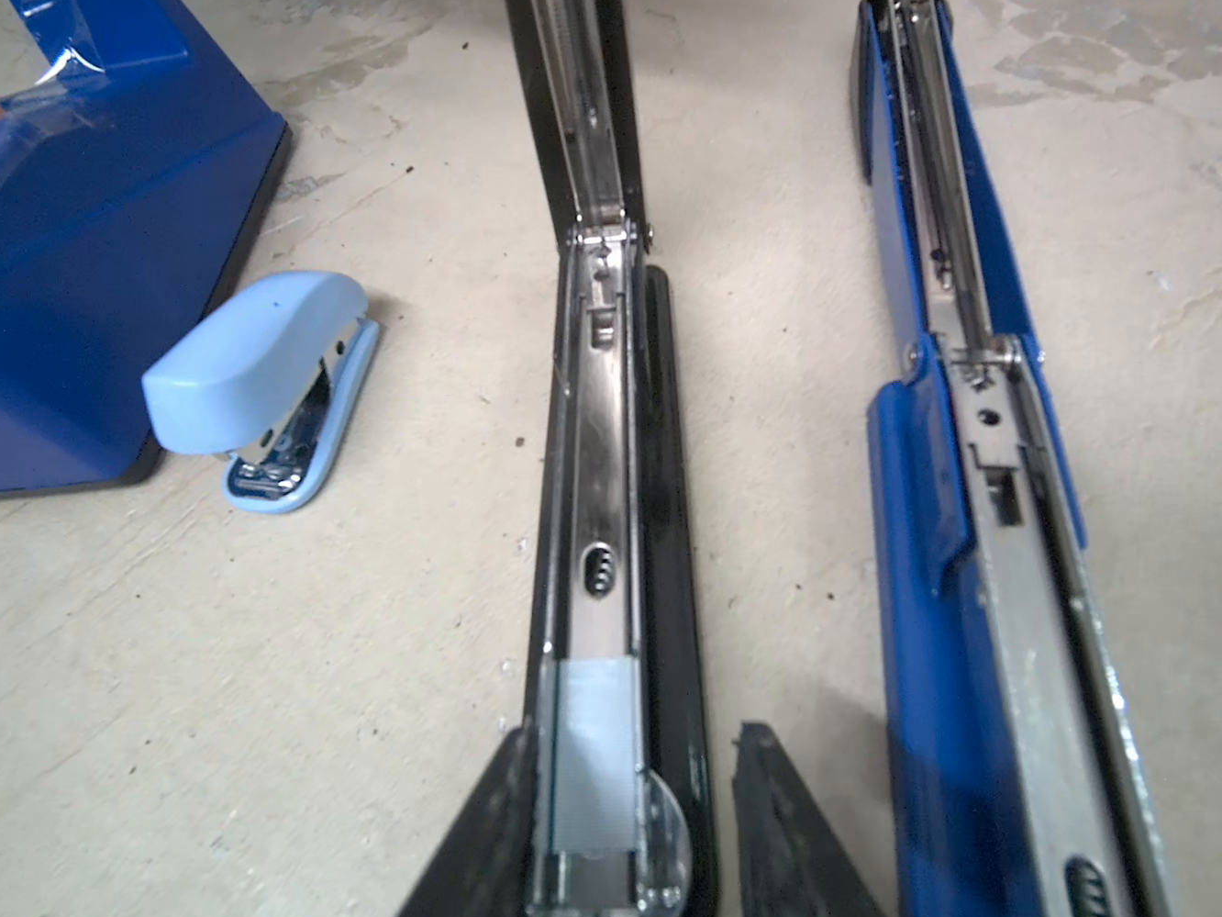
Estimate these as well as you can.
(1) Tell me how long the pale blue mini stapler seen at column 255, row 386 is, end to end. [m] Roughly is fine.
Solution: It comes to about 0.06 m.
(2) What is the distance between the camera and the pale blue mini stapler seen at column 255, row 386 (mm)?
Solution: Maybe 141 mm.
